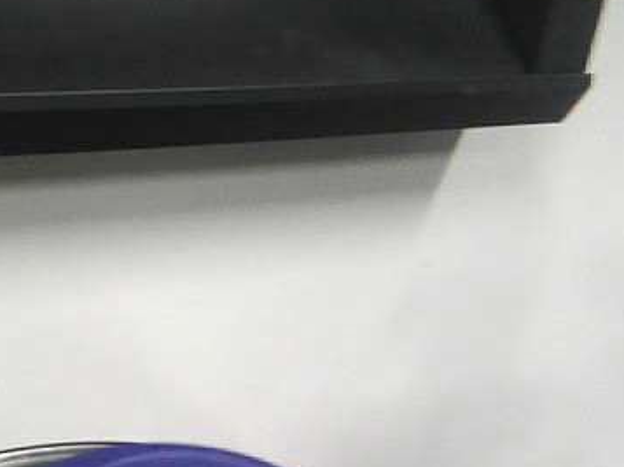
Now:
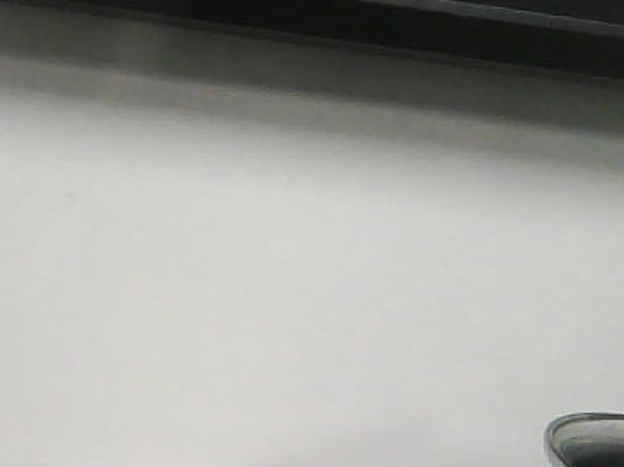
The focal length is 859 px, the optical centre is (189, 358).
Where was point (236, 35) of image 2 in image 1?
out of view
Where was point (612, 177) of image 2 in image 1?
[170, 225]
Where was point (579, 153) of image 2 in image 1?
[125, 205]
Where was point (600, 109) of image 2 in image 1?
[137, 149]
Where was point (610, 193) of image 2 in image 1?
[172, 243]
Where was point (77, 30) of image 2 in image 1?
out of view
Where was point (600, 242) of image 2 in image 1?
[174, 299]
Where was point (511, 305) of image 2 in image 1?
[90, 393]
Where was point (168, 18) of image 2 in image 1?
out of view
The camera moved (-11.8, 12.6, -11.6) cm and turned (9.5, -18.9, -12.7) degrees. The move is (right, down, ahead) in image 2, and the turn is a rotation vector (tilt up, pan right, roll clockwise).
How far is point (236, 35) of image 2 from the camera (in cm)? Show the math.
Match in image 1: out of view, so can't triangulate
Depth ≈ 47.2 cm
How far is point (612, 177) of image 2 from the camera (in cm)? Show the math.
Match in image 1: (170, 225)
Lens distortion: small
Without the rotation = (170, 225) rotated by (-9.5, 18.9, 12.7) degrees = (474, 397)
Disparity in y = 397 − 177 = 220 px
Pixels from centre = 397 − 358 = 39 px
Depth = (focal length × move down − pixels from centre × move ahead) / disparity = (859 × 12.6 − 39 × (-11.6)) / 220 = (10823.4 − (-452.4)) / 220 = 11275.8 / 220 = 51.3 cm
